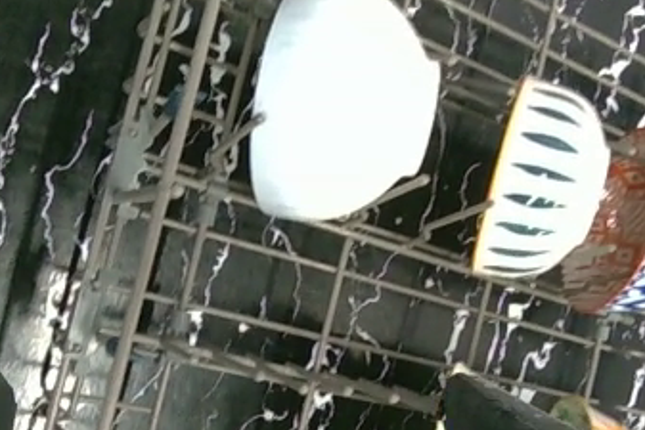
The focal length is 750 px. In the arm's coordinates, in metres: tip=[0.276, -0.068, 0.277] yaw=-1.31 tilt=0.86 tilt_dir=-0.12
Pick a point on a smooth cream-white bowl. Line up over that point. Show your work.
Smooth cream-white bowl: at (341, 98)
Spot straight below the gripper: (31, 282)
Offset right in the image ≈ 0.111 m
Offset up in the image ≈ 0.086 m
Image right, in the arm's axes = (cos(yaw), sin(yaw)) = (cos(-1.31), sin(-1.31)) = (0.258, -0.966)
Image up, in the arm's axes = (-sin(yaw), cos(yaw)) = (0.966, 0.258)
Move = offset right × image right + offset up × image up = 0.111 × (0.258, -0.966) + 0.086 × (0.966, 0.258) = (0.112, -0.085) m
Target = tip + move = (0.276, -0.068) + (0.112, -0.085) = (0.388, -0.153) m
Length of the move = √(0.112² + (-0.085)²) = 0.141 m
Lined up before moving (within 0.02 m)? 0.141 ≥ 0.02, so no
